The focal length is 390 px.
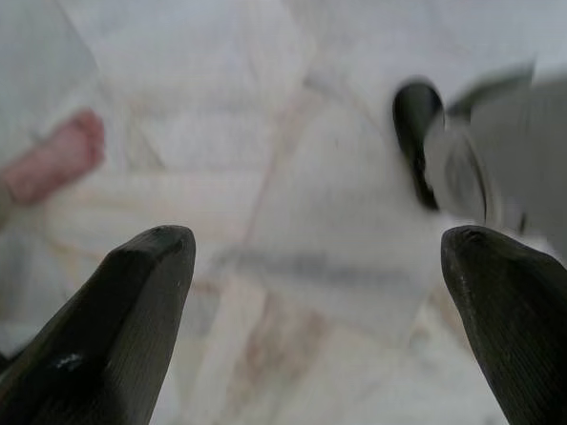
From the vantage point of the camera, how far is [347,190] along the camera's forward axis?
0.585 metres

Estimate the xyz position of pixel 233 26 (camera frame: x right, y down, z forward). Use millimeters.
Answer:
(-77, -290, 584)

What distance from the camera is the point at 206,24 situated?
593 millimetres

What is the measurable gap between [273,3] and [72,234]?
0.589 meters

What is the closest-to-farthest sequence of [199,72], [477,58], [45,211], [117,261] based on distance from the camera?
[117,261], [477,58], [199,72], [45,211]

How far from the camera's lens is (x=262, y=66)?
585 millimetres

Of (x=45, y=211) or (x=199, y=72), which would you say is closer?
(x=199, y=72)

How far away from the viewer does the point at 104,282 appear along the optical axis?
6.8 cm

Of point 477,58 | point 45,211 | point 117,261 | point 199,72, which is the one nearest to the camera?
point 117,261

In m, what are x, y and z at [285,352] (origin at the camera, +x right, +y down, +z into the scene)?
(0.005, 0.240, 0.647)

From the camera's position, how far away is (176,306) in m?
0.090

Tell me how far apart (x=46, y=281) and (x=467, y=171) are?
89.0 cm

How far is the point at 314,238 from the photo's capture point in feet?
1.989

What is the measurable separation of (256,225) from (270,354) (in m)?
0.229

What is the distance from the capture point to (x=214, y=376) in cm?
68.8

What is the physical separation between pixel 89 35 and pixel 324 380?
2.328 feet

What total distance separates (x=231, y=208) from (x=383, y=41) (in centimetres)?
34.5

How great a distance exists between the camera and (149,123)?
641 mm

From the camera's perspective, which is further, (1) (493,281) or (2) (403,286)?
(2) (403,286)

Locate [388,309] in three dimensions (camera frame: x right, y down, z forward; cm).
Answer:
(16.7, 15.5, 59.9)

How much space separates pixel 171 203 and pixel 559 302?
64.0cm

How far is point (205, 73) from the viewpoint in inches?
23.85
